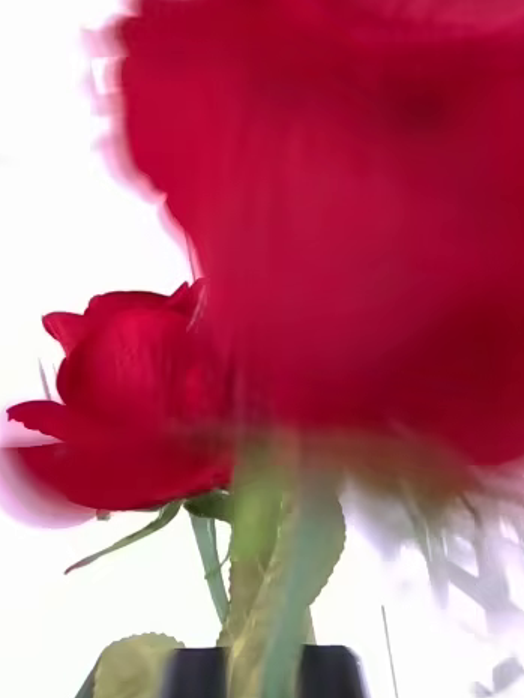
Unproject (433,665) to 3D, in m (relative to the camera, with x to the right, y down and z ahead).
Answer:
(0.074, 0.136, 0.248)

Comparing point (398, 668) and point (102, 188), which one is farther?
point (398, 668)

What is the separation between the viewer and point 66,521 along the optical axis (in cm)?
21.3

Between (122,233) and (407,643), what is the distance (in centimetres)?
20.3

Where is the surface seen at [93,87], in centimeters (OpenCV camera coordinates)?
(-5.8, -9.0, 20.5)

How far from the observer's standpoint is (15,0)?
0.660ft

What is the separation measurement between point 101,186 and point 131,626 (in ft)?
0.54

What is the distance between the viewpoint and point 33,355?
206 mm

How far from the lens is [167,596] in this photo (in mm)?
222

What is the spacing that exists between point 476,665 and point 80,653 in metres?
0.17

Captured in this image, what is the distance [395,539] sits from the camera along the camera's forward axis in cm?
24.2

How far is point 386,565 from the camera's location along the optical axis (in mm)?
242

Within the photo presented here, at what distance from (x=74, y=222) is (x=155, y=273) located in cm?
3.3

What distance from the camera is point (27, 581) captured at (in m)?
0.21

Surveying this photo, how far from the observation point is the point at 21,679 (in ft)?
0.70

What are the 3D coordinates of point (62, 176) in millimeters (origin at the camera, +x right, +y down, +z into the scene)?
(-69, -59, 203)

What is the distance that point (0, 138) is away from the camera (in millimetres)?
197

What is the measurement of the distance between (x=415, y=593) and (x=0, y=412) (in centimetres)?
18.1

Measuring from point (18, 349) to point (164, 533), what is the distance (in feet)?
0.28
